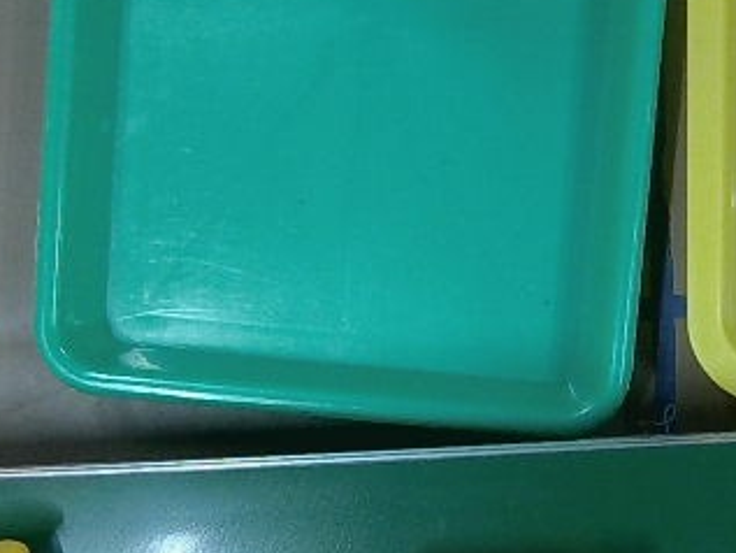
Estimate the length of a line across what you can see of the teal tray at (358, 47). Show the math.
True size: about 25.0 cm
Edges: (49, 88), (652, 126)
Apparent size = sqrt((652 - 49)^2 + (126 - 88)^2) = 604 px
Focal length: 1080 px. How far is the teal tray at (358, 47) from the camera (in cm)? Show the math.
Depth = focal length * true size / apparent size = 1080 * 25.0 / 604 = 44.7 cm
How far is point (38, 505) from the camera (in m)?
0.41
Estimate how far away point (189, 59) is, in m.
0.47
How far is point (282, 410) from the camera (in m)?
0.46
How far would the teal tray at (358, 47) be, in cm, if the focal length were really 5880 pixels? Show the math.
Depth = focal length * true size / apparent size = 5880 * 25.0 / 604 = 243.4 cm
